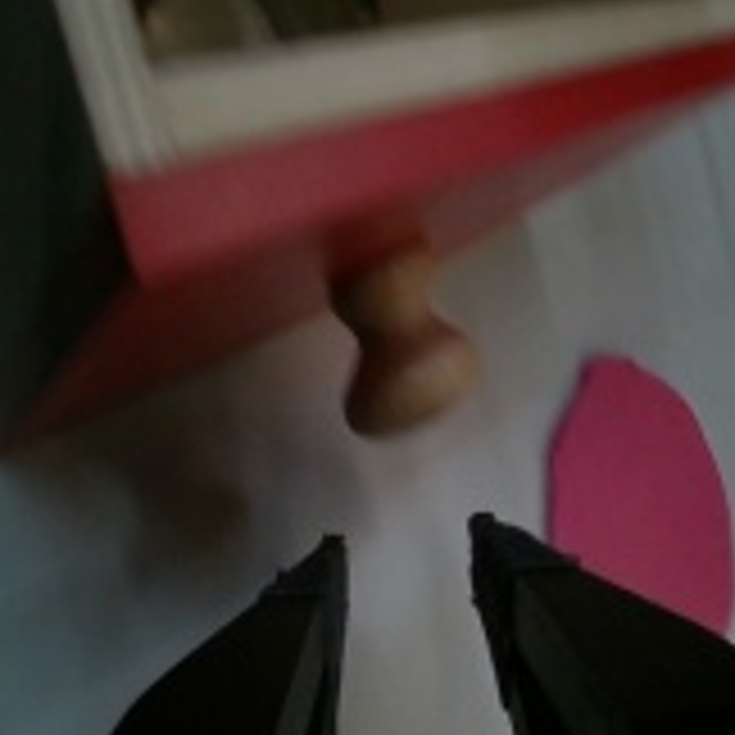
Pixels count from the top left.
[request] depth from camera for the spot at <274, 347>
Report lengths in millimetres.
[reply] Maybe 173mm.
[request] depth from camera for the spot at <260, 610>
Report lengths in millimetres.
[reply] Maybe 108mm.
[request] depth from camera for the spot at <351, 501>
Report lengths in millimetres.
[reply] Maybe 177mm.
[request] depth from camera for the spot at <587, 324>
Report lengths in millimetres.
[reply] Maybe 236mm.
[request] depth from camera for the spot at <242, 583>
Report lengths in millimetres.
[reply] Maybe 158mm.
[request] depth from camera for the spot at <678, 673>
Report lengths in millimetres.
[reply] Maybe 80mm.
